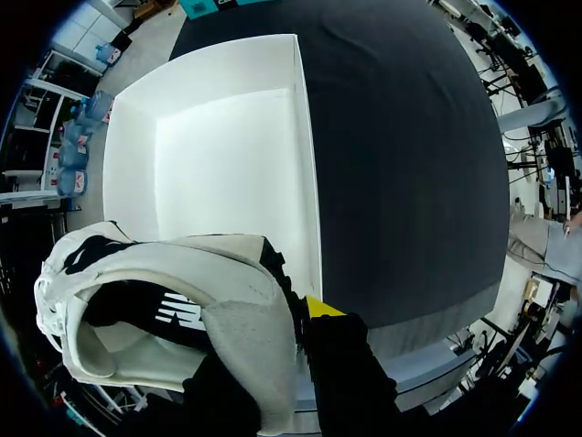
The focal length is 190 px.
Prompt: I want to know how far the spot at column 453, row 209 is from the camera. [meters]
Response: 0.312 meters from the camera.

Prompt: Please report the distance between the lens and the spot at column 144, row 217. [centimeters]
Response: Roughly 29.0 centimeters from the viewpoint.

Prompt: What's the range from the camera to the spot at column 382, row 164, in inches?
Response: The camera is 12.2 inches from the spot at column 382, row 164.

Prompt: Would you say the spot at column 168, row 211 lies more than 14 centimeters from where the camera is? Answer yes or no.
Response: Yes.

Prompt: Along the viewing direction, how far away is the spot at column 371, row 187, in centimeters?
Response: Its depth is about 31.4 centimeters.

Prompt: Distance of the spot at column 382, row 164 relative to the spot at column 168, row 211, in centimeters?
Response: Looks like 40.8 centimeters.

